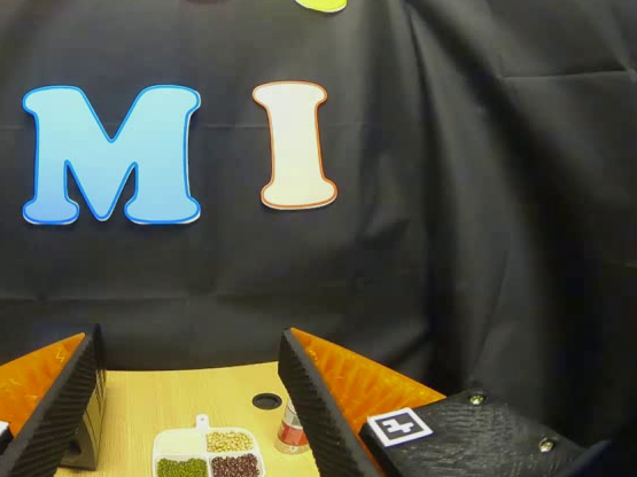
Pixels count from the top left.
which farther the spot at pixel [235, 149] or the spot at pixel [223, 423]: the spot at pixel [235, 149]
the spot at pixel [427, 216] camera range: 0.915 m
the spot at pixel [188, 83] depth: 0.616 m
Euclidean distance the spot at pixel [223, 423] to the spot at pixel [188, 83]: 0.707 m
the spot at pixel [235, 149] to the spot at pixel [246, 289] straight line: 0.319 m
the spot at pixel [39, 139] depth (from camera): 0.486 m
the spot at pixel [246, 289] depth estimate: 0.733 m
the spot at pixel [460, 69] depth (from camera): 0.806 m
